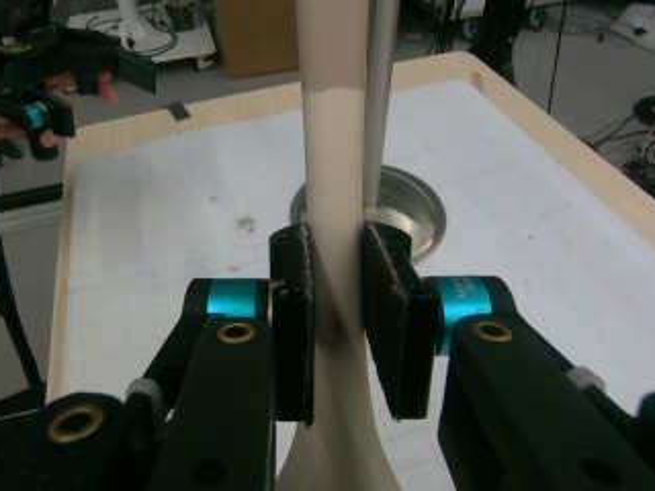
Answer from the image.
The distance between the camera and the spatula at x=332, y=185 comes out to 9.9 cm.
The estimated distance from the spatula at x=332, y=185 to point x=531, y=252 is 35.4 cm.
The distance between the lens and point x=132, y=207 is 44.1 cm.
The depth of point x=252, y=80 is 184.8 cm.
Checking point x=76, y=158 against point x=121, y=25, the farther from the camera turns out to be point x=121, y=25.
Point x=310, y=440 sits 12.1 cm from the camera.
